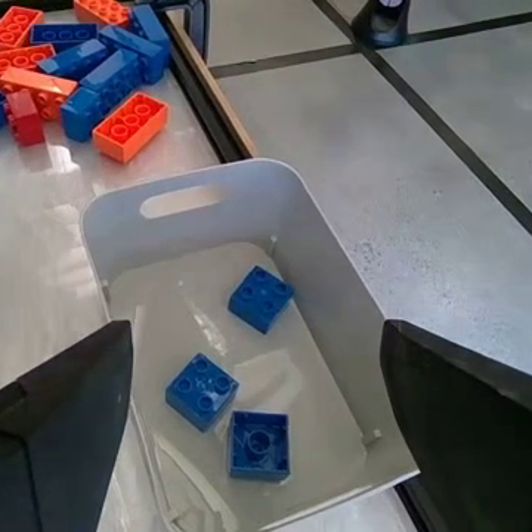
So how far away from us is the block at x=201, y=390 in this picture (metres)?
Around 0.279 metres.

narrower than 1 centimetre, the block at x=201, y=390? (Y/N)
N.

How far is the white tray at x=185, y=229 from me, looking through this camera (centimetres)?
Around 32.8 centimetres.

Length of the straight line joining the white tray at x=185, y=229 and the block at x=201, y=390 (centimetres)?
Around 10.9 centimetres.

